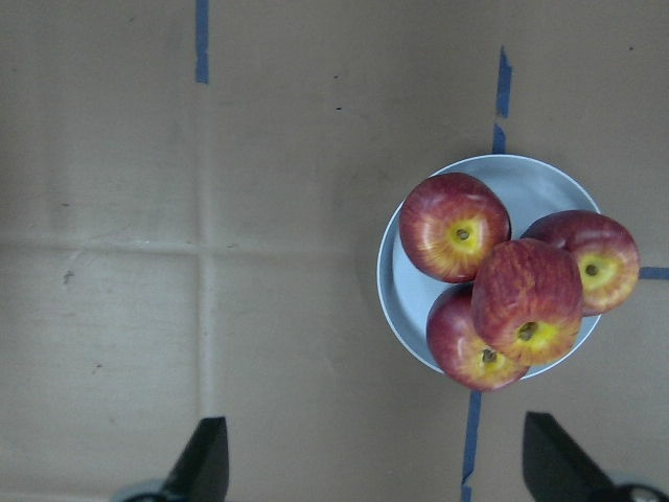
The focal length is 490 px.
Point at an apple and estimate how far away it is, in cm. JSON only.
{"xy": [454, 219], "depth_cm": 31.9}
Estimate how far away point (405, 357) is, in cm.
40.7
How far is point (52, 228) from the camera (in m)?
0.402
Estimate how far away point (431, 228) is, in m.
0.321
